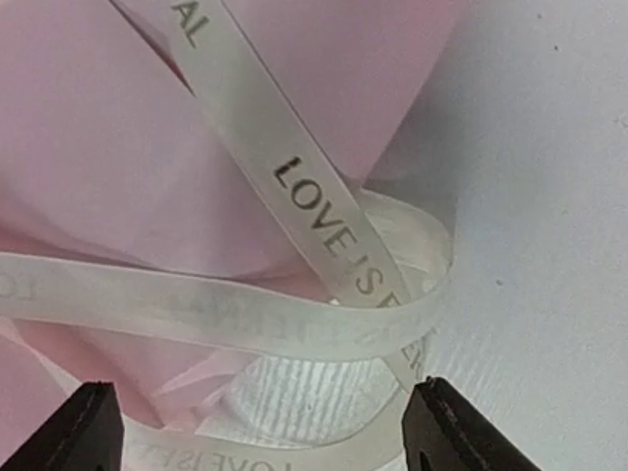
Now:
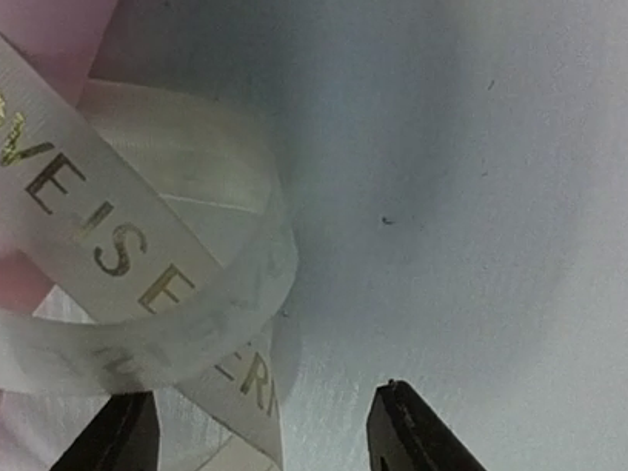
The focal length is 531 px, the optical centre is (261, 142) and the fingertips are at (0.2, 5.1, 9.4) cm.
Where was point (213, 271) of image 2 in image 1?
[409, 299]
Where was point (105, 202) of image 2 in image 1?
[365, 255]
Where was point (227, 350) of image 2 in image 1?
[409, 341]
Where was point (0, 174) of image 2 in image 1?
[311, 233]
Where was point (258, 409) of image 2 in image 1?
[415, 380]
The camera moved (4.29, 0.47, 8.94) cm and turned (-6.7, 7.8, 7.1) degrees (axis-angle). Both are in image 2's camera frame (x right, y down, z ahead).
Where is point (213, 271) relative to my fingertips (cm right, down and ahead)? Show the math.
Same point in image 1: (409, 299)
Lens distortion: too large to triangulate
Depth by eye ≈ 9.2 cm
Right of the camera = (x − centre x) × depth ÷ focal length = (213 − 261) × 9.2 ÷ 531 = -0.8 cm
Down from the camera = (y − centre y) × depth ÷ focal length = (271 − 142) × 9.2 ÷ 531 = 2.2 cm
From the fingertips = (right, down, depth) − fingertips = (-0.8, 2.2, 9.2) − (0.2, 5.1, 9.4) = (-1.0, -2.9, -0.2) cm
Between the fingers? no
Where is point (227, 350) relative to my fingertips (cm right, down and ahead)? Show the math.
Same point in image 1: (409, 341)
Lens distortion: too large to triangulate
Depth by eye ≈ 9.2 cm
Right of the camera ≈ -0.6 cm
Down from the camera ≈ 3.8 cm
From the fingertips = (right, down, depth) − fingertips = (-0.6, 3.8, 9.2) − (0.2, 5.1, 9.4) = (-0.8, -1.3, -0.2) cm
Between the fingers? maybe
